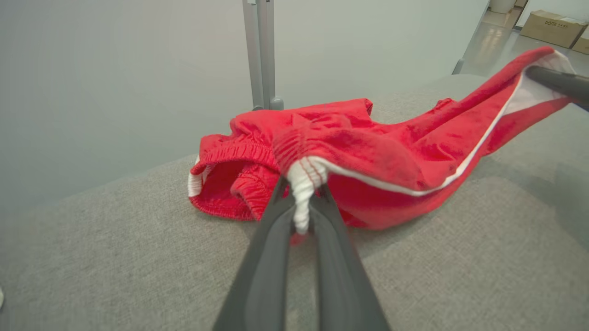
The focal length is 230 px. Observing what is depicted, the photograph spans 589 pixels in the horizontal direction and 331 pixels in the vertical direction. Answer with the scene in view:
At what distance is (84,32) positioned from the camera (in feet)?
0.995

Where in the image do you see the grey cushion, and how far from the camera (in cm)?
(138, 257), 14.1 cm

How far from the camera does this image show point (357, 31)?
0.615 m

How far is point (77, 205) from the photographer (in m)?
0.165

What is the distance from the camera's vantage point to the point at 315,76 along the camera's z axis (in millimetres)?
609

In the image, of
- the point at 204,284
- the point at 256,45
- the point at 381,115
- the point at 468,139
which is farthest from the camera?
the point at 256,45

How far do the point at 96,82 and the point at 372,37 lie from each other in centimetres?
67.1

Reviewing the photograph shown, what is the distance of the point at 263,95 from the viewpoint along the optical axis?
21.02 inches

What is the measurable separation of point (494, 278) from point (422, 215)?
0.062 m

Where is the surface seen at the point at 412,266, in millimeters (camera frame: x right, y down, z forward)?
(86, 79, 161)

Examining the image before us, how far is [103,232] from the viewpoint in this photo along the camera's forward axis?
5.96 inches

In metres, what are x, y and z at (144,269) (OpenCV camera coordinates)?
(-0.093, 0.069, 0.136)

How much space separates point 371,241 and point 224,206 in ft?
0.383

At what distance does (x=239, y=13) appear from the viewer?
1.368 feet

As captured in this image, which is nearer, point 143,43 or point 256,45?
point 143,43

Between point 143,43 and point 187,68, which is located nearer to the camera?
point 143,43

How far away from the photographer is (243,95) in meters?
0.506

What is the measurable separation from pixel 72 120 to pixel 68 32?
0.135 metres
